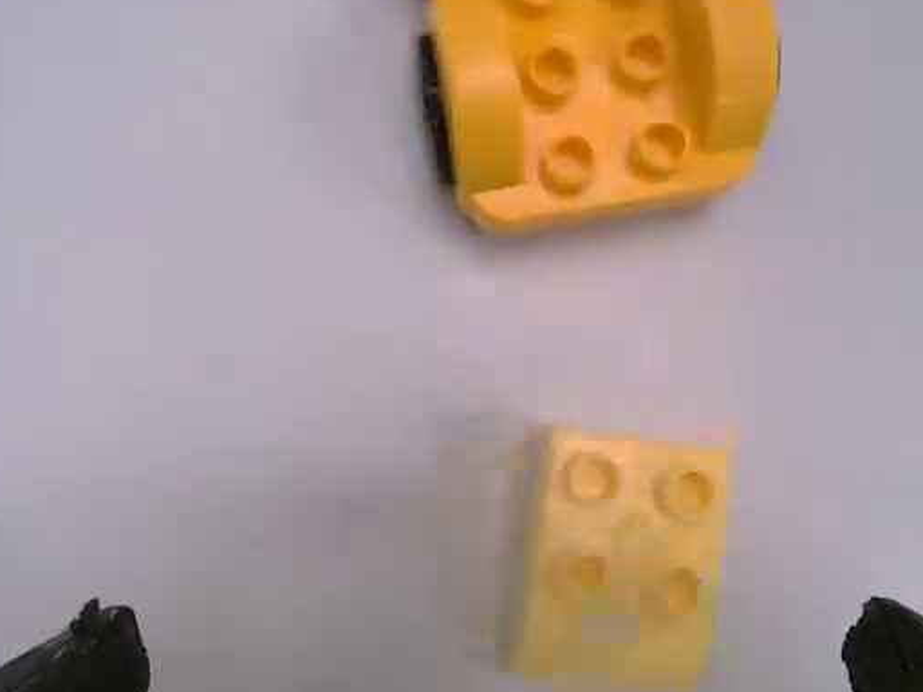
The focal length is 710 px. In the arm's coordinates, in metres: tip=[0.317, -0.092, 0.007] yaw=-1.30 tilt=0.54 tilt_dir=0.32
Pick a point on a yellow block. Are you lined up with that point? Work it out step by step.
Yellow block: at (620, 555)
Going straight down, the gripper lands at: (491, 583)
Gap right in the image ≈ 0.022 m
Gap up in the image ≈ 0.008 m
Image right, in the arm's axes = (cos(yaw), sin(yaw)) = (cos(-1.30), sin(-1.30)) = (0.267, -0.964)
Image up, in the arm's axes = (-sin(yaw), cos(yaw)) = (0.964, 0.267)
Move = gap right · image right + gap up · image up = 0.022 · (0.267, -0.964) + 0.008 · (0.964, 0.267) = (0.014, -0.019) m
Target = tip + move = (0.317, -0.092) + (0.014, -0.019) = (0.331, -0.111) m
Length of the move = √(0.014² + (-0.019)²) = 0.024 m
Lined up (within 0.02 m)? 0.024 ≥ 0.02, so no
